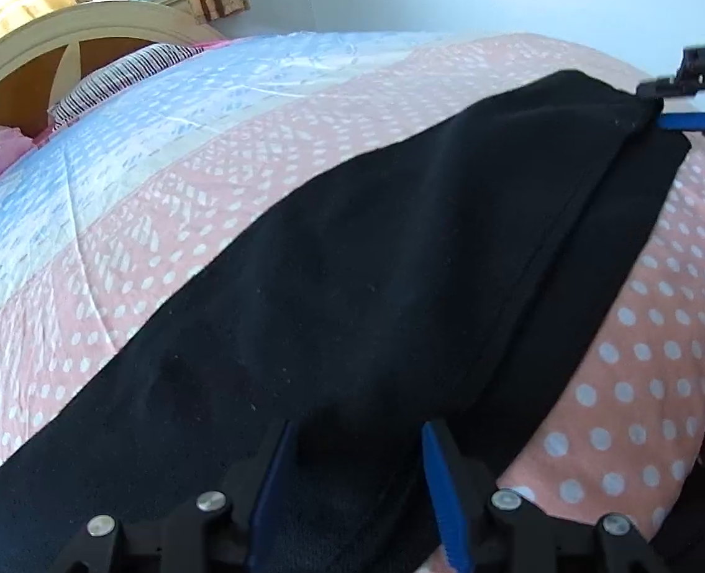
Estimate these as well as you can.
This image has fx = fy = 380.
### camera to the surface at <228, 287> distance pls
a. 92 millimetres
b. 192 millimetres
b

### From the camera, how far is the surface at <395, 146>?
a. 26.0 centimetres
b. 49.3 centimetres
a

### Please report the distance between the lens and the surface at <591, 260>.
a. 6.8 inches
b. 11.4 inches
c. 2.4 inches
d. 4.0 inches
a

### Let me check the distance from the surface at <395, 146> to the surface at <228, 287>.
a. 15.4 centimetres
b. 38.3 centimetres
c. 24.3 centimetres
a

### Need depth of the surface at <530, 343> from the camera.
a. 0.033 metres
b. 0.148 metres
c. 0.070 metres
b

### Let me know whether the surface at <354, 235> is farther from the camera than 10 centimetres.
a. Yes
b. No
a

